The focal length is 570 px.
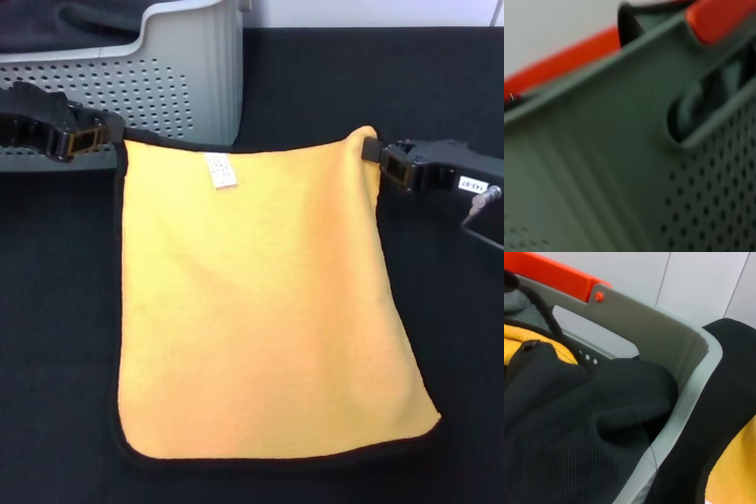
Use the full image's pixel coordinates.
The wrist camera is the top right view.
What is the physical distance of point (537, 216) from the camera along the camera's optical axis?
0.302 m

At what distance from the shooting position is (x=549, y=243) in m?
0.309

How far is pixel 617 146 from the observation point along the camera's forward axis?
288 millimetres

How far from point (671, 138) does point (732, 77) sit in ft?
0.274

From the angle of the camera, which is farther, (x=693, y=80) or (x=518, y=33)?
(x=518, y=33)

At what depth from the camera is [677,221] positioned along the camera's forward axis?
1.013 feet

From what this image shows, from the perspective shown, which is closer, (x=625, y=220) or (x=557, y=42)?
(x=625, y=220)

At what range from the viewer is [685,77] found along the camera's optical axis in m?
0.323

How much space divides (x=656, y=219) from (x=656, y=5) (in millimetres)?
179

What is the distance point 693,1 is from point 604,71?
129 millimetres

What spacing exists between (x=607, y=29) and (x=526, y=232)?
0.836 feet

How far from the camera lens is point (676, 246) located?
30.7 cm

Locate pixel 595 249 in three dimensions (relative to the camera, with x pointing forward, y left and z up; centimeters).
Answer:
(29.6, 1.8, -6.4)

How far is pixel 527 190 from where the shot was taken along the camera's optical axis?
0.971 feet

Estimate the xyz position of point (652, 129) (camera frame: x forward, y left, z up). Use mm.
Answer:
(303, -12, -2)

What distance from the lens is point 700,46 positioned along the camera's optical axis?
324 millimetres

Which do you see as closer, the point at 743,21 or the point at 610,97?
the point at 610,97
